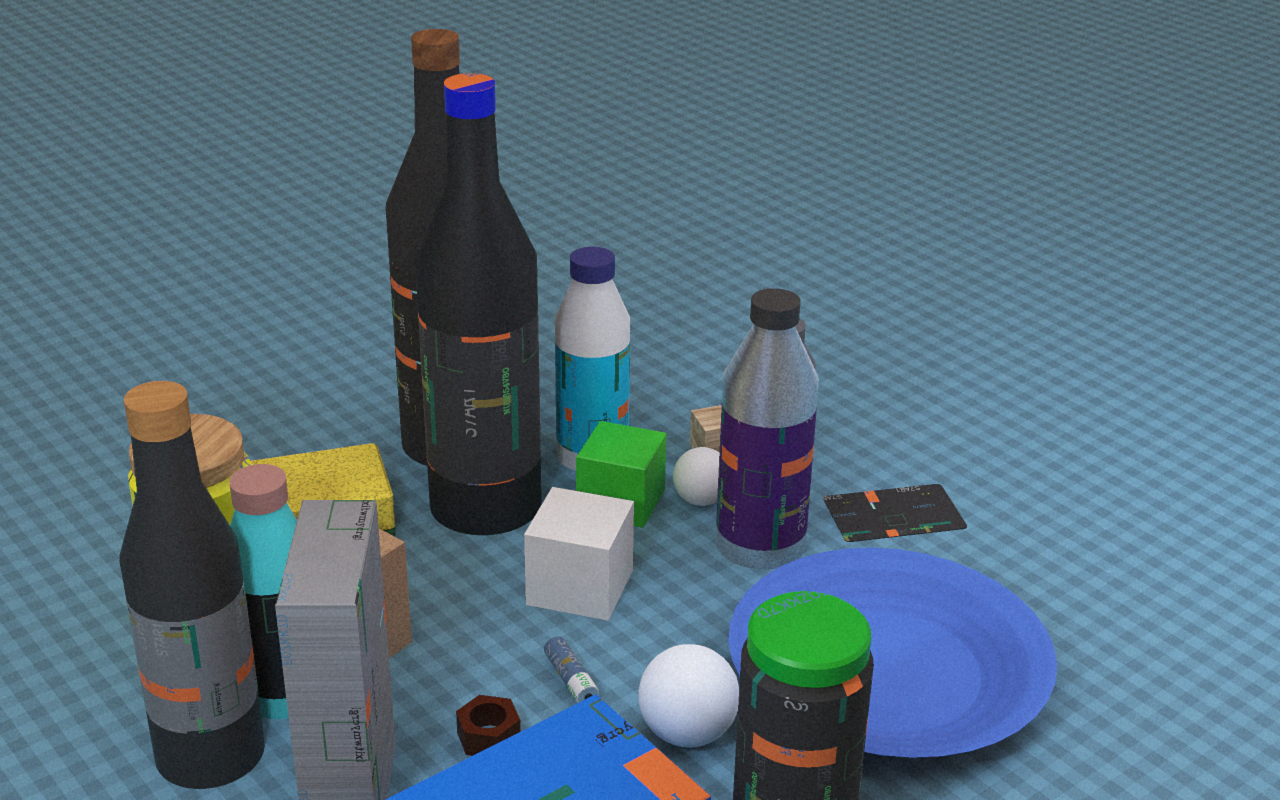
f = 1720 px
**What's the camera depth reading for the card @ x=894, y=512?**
Seen from the camera, the card @ x=894, y=512 lies at a depth of 45.8in.

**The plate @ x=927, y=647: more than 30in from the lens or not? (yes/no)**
Yes

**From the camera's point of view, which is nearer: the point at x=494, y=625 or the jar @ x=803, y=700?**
When the point at x=494, y=625 and the jar @ x=803, y=700 are compared by distance to the camera, the closer is the jar @ x=803, y=700.

